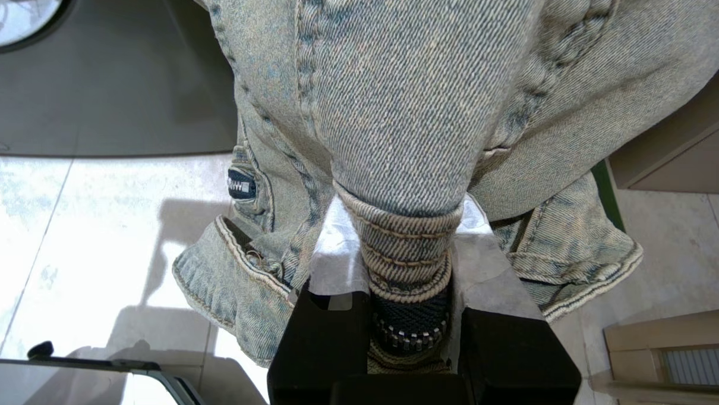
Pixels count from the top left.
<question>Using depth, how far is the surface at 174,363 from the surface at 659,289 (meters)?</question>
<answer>0.893 m</answer>
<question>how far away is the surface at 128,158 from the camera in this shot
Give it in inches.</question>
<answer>30.5 in</answer>
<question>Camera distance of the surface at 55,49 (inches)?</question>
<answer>20.1 in</answer>
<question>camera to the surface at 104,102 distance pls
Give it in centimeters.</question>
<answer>61.5 cm</answer>
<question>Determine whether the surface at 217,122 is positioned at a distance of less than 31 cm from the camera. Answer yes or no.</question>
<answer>No</answer>
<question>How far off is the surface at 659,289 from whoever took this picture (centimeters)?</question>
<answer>72.2 cm</answer>
